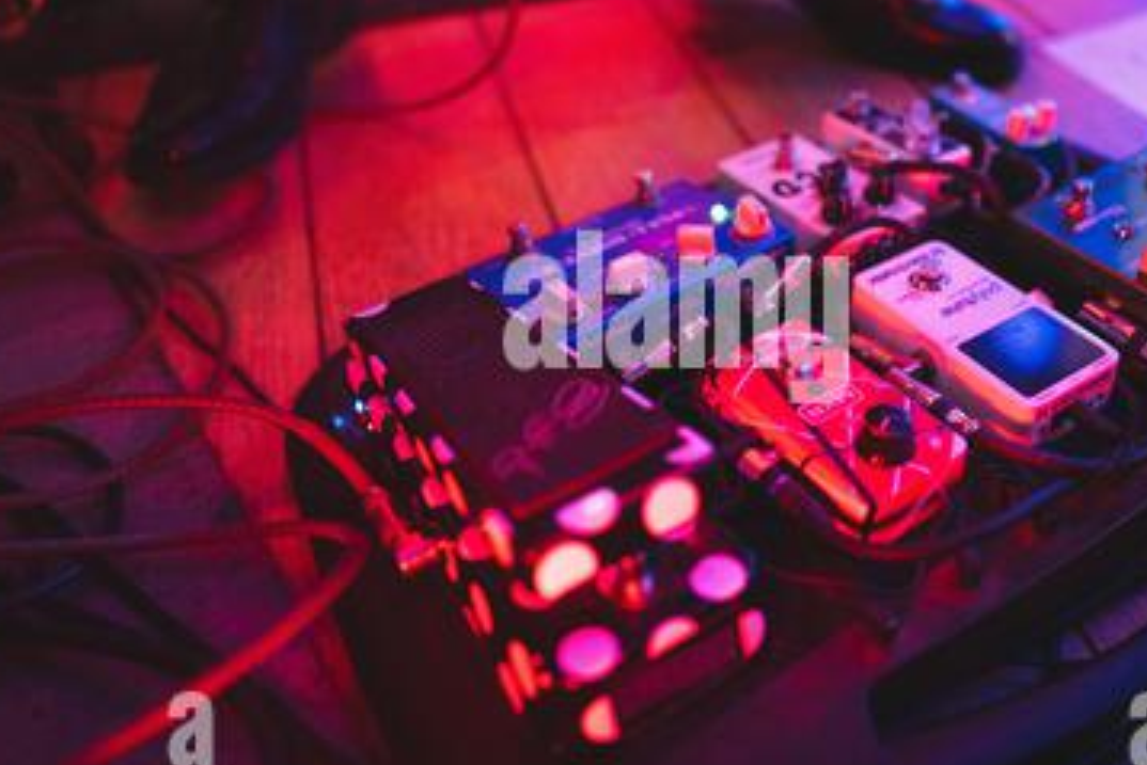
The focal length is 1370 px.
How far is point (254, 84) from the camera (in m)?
0.970
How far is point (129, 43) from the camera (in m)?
1.148
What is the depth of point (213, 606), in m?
0.682
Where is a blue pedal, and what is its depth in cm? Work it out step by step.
Position in the image: (642, 254)
Edge pixels: (475, 286), (780, 222)
Apparent span = sqrt((780 - 475)**2 + (286 - 222)**2) = 312 px
Physical span ~ 15.3 cm
Depth = focal length * physical span / apparent span = 1370 * 15.3 / 312 = 67.2 cm
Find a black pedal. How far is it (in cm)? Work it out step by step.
Position in the image: (552, 516)
Edge pixels: (382, 308), (693, 692)
Apparent span = sqrt((693 - 382)**2 + (692 - 308)**2) = 494 px
Physical span ~ 19.6 cm
Depth = focal length * physical span / apparent span = 1370 * 19.6 / 494 = 54.4 cm
